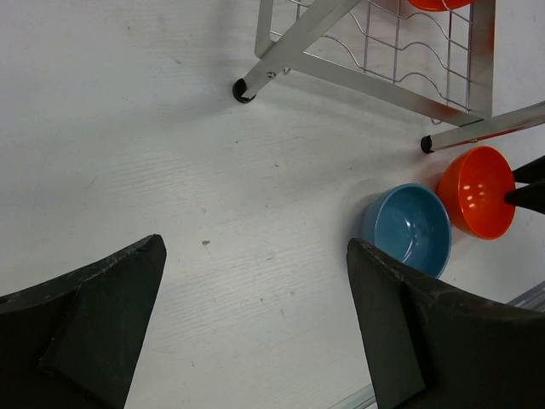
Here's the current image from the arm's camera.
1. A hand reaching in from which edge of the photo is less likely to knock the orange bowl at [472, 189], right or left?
left
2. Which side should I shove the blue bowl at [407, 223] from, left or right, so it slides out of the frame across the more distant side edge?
right
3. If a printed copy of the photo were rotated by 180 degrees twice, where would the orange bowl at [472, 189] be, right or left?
right
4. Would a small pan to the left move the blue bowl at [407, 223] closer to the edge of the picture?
yes
